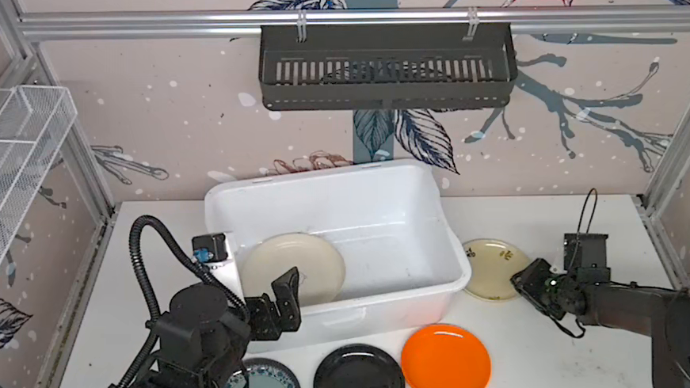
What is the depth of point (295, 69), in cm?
96.8
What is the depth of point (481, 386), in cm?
95.2
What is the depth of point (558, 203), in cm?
126.4
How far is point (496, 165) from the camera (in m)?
1.24
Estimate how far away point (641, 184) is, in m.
1.26
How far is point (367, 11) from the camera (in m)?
0.96
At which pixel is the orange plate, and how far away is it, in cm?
(444, 362), 99.0 cm
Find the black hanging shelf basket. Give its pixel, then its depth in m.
(302, 70), 0.967 m
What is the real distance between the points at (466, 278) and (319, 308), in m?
0.24
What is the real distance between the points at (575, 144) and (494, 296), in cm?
38.4
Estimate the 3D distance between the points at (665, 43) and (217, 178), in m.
0.90
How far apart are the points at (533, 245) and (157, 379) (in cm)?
83.4
